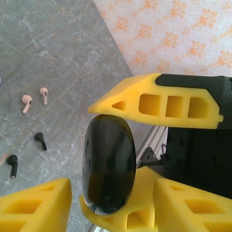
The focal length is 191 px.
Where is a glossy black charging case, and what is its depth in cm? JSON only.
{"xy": [108, 164], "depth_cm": 7.8}
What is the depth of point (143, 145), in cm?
59.5
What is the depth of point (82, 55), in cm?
50.4
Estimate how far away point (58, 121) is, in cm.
36.9
